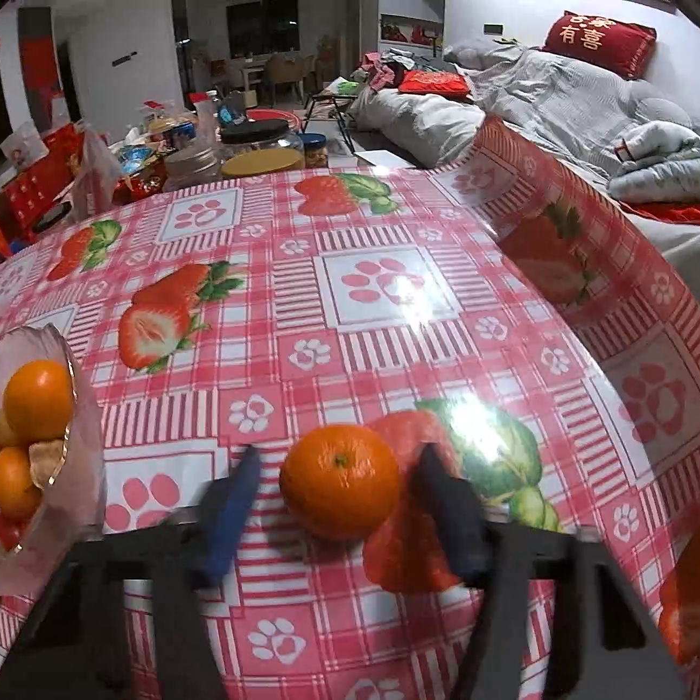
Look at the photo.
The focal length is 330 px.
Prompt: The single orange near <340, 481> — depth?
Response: Approximately 93mm.

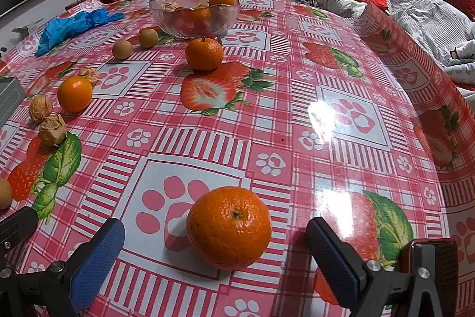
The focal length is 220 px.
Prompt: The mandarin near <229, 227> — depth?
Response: Approximately 82mm.

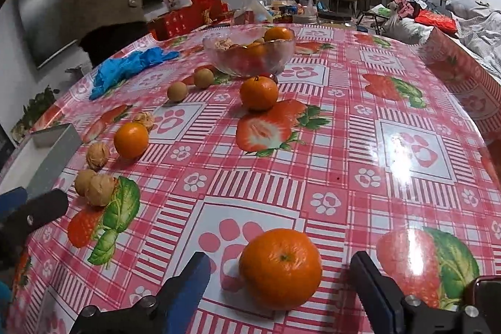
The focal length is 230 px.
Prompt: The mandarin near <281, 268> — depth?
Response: Approximately 90mm.

